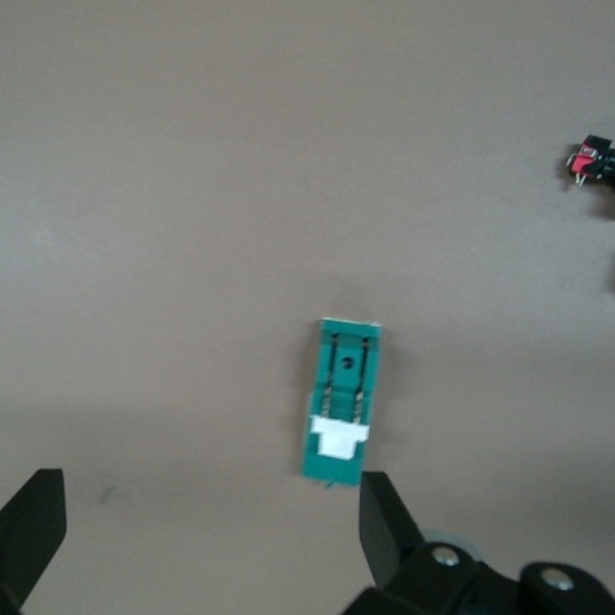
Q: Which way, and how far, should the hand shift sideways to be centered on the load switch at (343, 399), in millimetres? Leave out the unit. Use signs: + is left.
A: -81
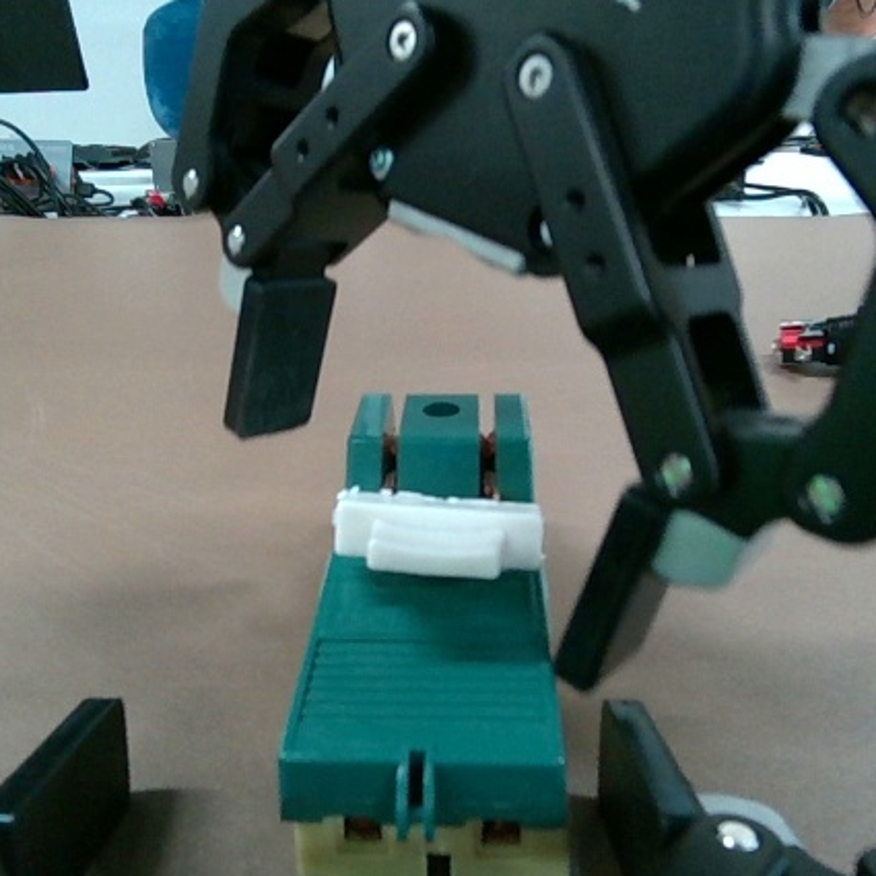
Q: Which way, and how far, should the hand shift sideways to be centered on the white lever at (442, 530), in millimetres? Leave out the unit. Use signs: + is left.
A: -15
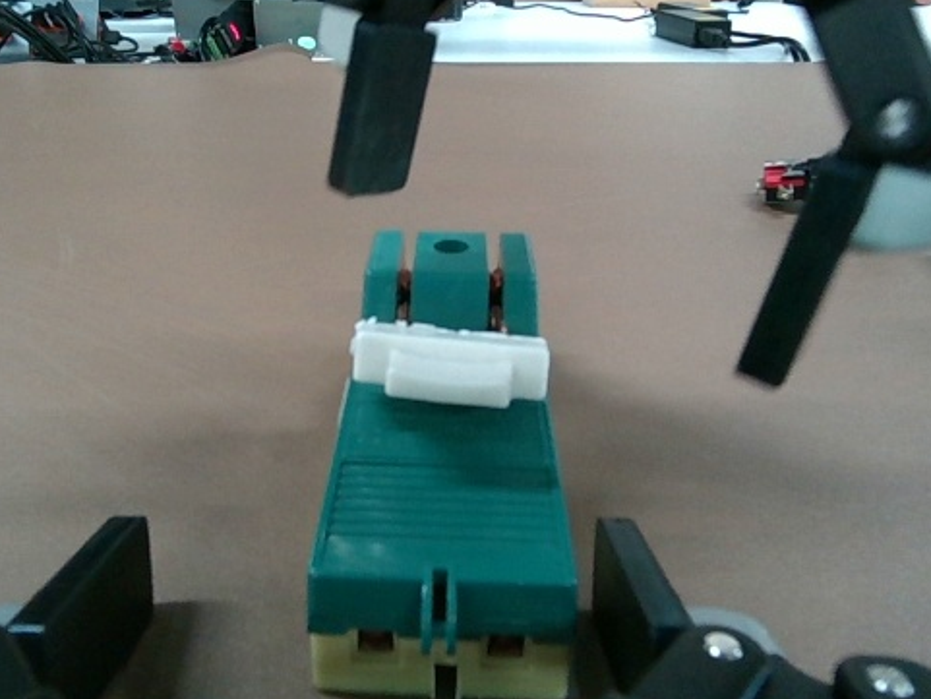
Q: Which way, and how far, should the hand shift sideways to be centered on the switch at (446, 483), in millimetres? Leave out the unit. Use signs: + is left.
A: -15
